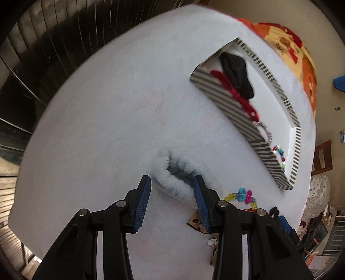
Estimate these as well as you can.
Depth reading at the surface at [181, 97]?
A) 35.6 centimetres
B) 72.5 centimetres
C) 17.4 centimetres
D) 147.9 centimetres
C
Is the distance from the camera to the surface at [159, 102] greater than the distance to the surface at [239, 176]?
A) No
B) Yes
A
What is the distance between the camera and the surface at [170, 78]?
A) 32.3 centimetres
B) 17.3 centimetres
B
Estimate the camera's range to the surface at [223, 142].
A) 10.5 centimetres
B) 18.6 centimetres
B
What's the range from the camera to the surface at [137, 38]?
A) 16.6 centimetres
B) 5.9 centimetres
C) 8.3 centimetres
D) 11.7 centimetres
A
Say the depth of the surface at [101, 215].
A) 4.7 centimetres
B) 6.9 centimetres
B
